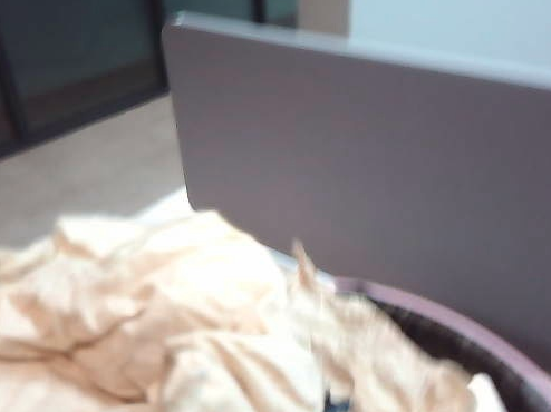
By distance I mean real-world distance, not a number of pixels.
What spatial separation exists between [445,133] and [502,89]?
0.065m

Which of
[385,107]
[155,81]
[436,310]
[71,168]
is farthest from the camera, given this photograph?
[155,81]

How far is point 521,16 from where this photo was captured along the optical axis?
1.793 metres

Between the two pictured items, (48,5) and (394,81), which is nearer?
(394,81)

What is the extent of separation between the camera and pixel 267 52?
0.547 m

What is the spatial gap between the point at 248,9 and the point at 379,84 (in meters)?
3.668

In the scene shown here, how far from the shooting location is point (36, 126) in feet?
9.672

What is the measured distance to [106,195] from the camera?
239.6cm

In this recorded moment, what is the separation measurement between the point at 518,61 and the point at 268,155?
165.6 centimetres

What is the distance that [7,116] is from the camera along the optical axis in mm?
2796

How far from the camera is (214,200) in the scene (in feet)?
2.475

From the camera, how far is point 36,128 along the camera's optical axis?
116.00 inches

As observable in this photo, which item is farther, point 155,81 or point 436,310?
point 155,81

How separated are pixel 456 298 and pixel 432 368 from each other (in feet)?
1.090

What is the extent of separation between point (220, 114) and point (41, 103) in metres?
2.653

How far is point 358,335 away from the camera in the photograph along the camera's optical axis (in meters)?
0.262

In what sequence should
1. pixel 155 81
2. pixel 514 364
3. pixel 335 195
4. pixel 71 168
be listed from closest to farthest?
pixel 514 364 → pixel 335 195 → pixel 71 168 → pixel 155 81

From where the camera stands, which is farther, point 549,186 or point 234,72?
point 234,72

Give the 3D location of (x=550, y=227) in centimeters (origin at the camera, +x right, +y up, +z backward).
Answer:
(24.2, -1.9, -44.6)

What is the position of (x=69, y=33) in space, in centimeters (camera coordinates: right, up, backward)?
(-118.3, 99.2, -292.4)

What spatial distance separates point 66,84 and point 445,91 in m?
2.980

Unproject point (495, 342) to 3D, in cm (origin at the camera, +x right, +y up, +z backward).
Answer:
(11.5, -7.1, -26.7)

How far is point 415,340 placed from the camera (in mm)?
280
